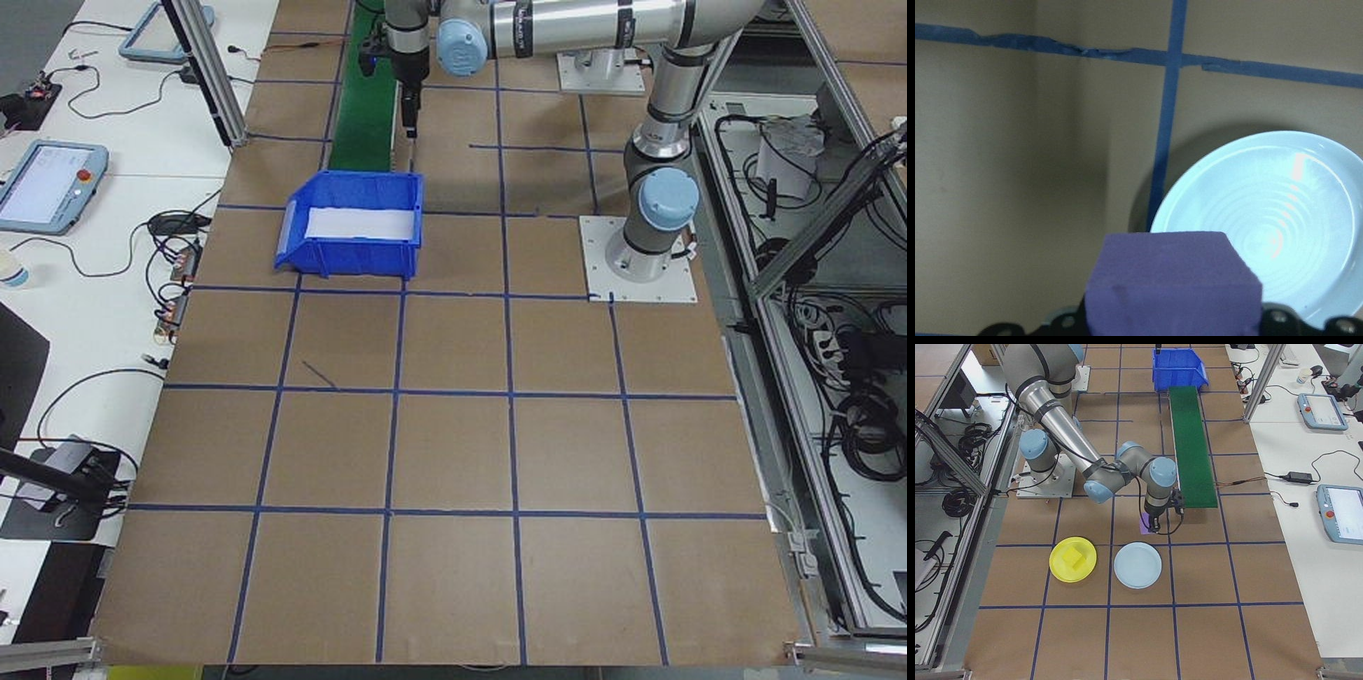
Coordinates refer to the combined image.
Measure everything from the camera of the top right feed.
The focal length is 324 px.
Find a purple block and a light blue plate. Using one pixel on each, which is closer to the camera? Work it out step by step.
Purple block: at (1173, 278), depth: about 11.4 cm
Light blue plate: at (1272, 231), depth: about 25.9 cm
Compare the depths: 11.4 < 25.9
Closer to the camera: purple block
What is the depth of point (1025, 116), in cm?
23.1
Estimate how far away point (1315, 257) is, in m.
0.266
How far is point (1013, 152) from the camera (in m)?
0.237
